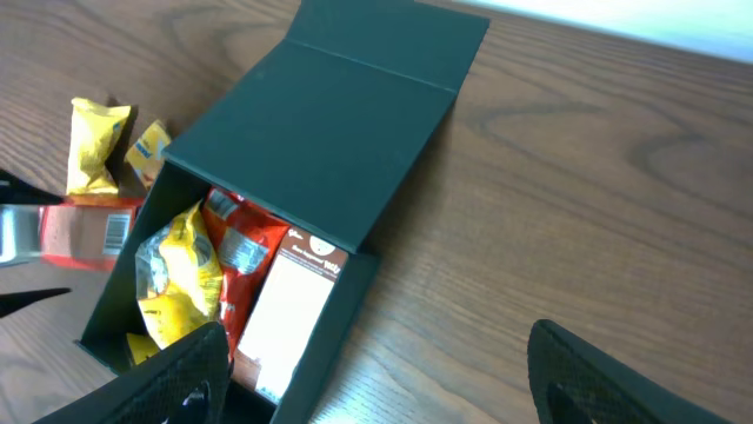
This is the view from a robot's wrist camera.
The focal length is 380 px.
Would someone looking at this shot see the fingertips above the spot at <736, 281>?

no

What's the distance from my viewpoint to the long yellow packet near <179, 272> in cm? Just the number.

31.5

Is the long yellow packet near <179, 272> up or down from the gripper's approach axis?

down

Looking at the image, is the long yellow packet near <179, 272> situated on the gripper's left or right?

left

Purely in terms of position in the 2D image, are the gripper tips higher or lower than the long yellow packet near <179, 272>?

lower

